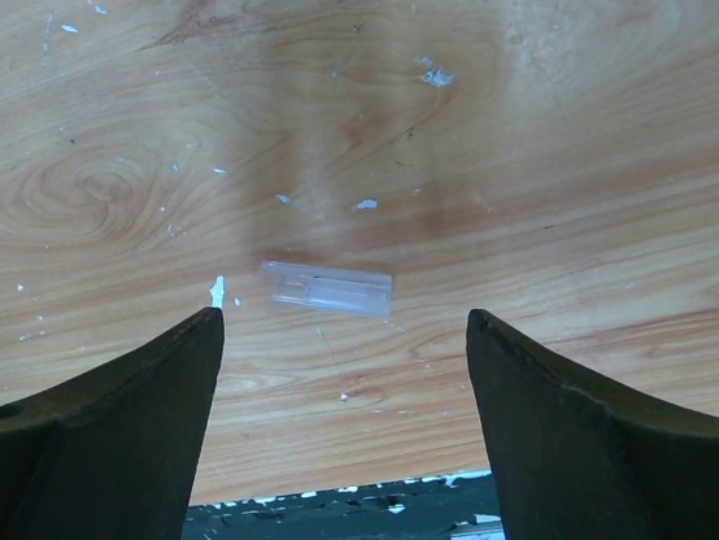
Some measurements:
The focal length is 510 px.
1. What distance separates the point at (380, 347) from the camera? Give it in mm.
189 mm
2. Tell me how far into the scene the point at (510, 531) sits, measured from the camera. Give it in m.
0.11 m
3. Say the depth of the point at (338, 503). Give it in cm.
25 cm
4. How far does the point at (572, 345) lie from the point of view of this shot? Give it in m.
0.18 m
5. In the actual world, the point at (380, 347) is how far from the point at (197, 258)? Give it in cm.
7 cm
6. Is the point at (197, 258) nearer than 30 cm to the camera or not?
yes
